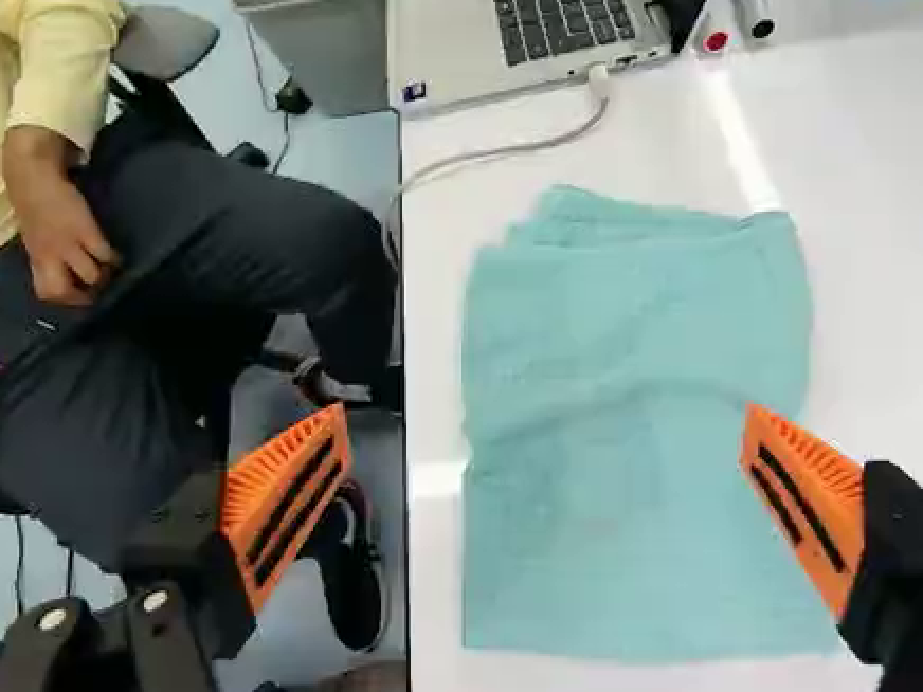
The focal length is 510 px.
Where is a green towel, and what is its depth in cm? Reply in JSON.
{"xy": [627, 326], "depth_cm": 27.5}
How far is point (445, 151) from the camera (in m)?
0.381
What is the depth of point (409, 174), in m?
0.376
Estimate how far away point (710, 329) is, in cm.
26.8
